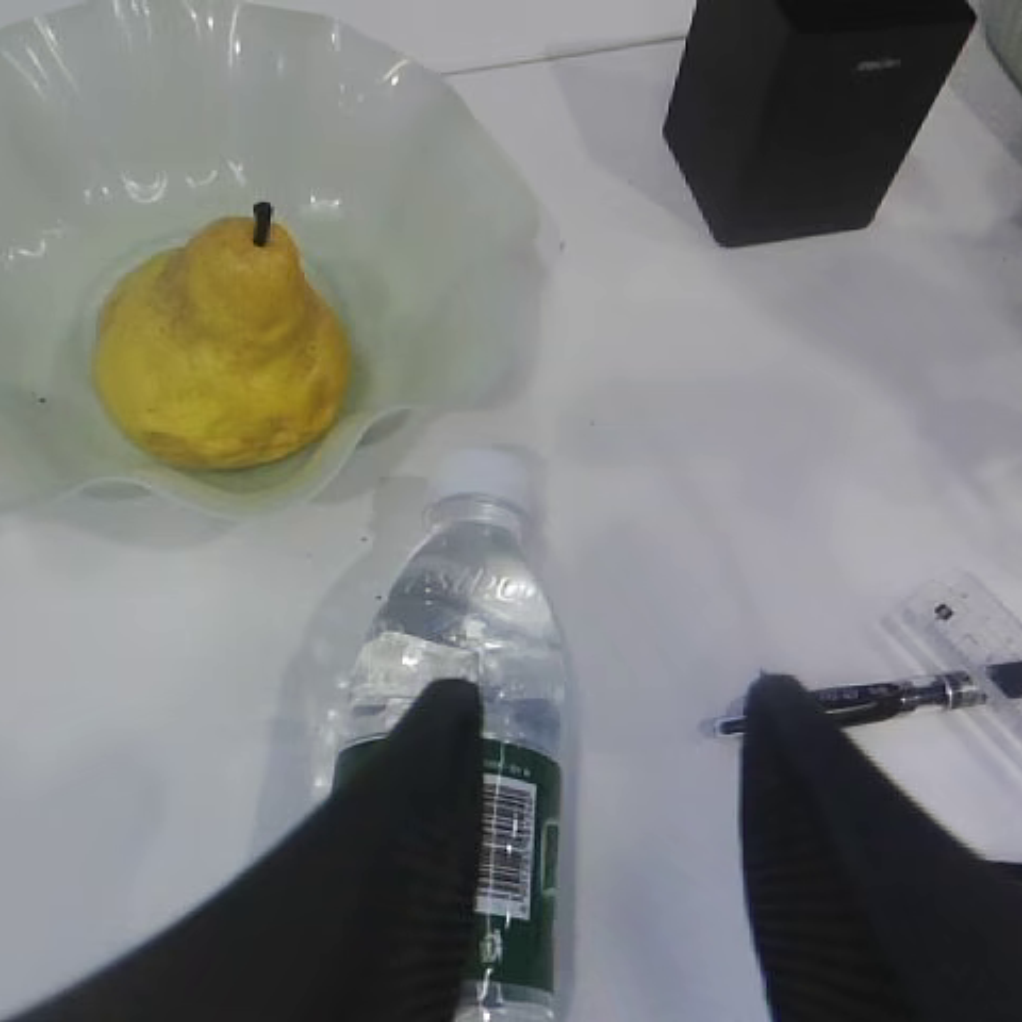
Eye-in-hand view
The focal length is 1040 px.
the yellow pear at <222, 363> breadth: 68 mm
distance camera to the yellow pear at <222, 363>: 297 mm
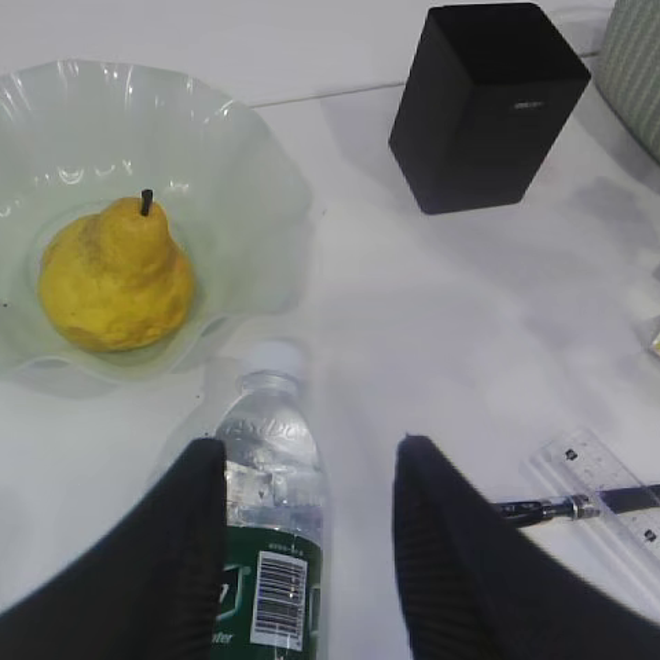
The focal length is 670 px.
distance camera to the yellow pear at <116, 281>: 308 mm
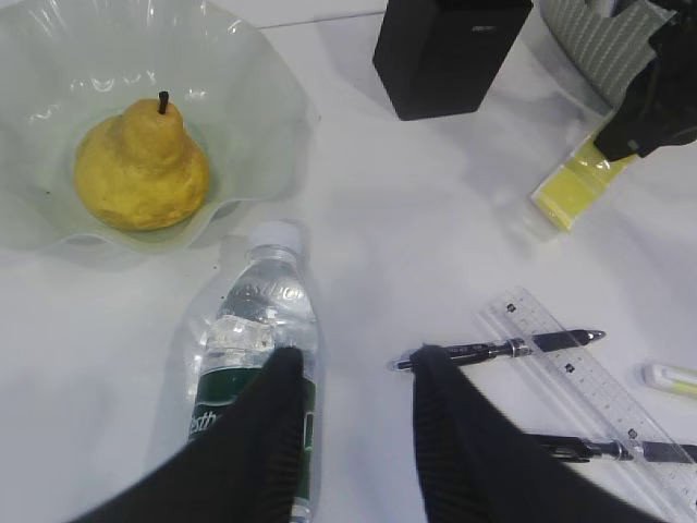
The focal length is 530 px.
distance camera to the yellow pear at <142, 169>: 291 mm
